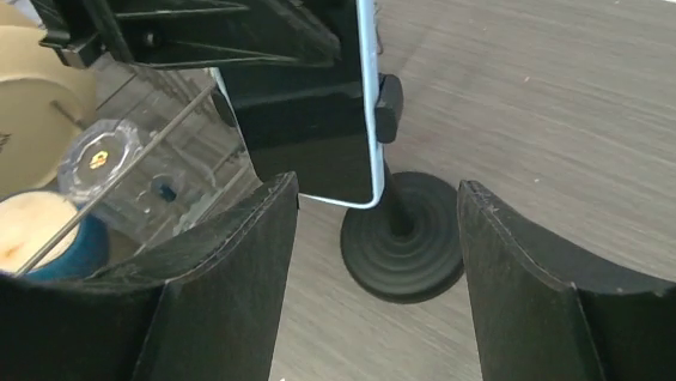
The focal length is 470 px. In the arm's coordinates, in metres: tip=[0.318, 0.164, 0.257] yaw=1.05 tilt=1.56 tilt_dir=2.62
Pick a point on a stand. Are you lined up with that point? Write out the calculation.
Stand: at (400, 245)
Spot straight below the gripper: (446, 369)
Offset right in the image ≈ -0.028 m
Offset up in the image ≈ 0.090 m
Image right, in the arm's axes = (cos(yaw), sin(yaw)) = (cos(1.05), sin(1.05)) = (0.498, 0.867)
Image up, in the arm's axes = (-sin(yaw), cos(yaw)) = (-0.867, 0.498)
Move = offset right * image right + offset up * image up = -0.028 * (0.498, 0.867) + 0.090 * (-0.867, 0.498) = (-0.092, 0.021) m
Goal = tip + move = (0.318, 0.164) + (-0.092, 0.021) = (0.226, 0.185) m
Length of the move = sqrt((-0.092)^2 + 0.021^2) = 0.094 m
Lined up (within 0.02 m)? 0.094 >= 0.02, so no
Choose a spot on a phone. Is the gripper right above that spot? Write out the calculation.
Phone: at (304, 121)
Spot straight below the gripper: (446, 369)
Offset right in the image ≈ -0.041 m
Offset up in the image ≈ 0.061 m
Image right, in the arm's axes = (cos(yaw), sin(yaw)) = (cos(1.05), sin(1.05)) = (0.498, 0.867)
Image up, in the arm's axes = (-sin(yaw), cos(yaw)) = (-0.867, 0.498)
Move = offset right * image right + offset up * image up = -0.041 * (0.498, 0.867) + 0.061 * (-0.867, 0.498) = (-0.073, -0.005) m
Goal = tip + move = (0.318, 0.164) + (-0.073, -0.005) = (0.245, 0.159) m
Length of the move = sqrt((-0.073)^2 + (-0.005)^2) = 0.073 m
Lined up (within 0.02 m)? 0.073 >= 0.02, so no
